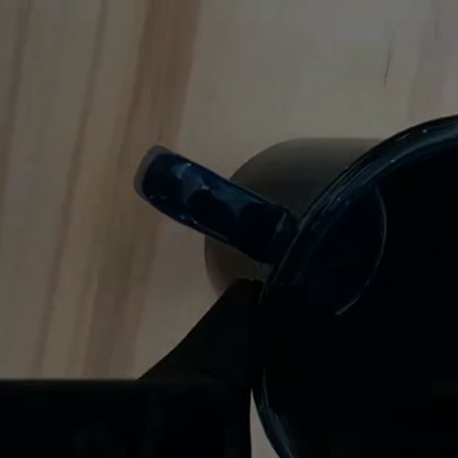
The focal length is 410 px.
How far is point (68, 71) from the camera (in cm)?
20.4
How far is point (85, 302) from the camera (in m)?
0.208
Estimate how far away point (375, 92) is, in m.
0.200
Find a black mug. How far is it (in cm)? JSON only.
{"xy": [438, 284], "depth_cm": 13.3}
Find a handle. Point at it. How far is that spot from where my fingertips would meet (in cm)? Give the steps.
Where the fingertips would meet: at (268, 305), depth ≈ 11.0 cm
Handle: at (186, 191), depth ≈ 9.6 cm
Ahead = object depth − fingertip depth = 9.6 − 11.0 = -1.4 cm
Right of the fingertips ≈ -2.0 cm
Down from the fingertips ≈ -2.9 cm
Total distance = √(ahead² + right² + down²) = √((-1.4)² + (-2.0)² + (-2.9)²) = 3.8 cm
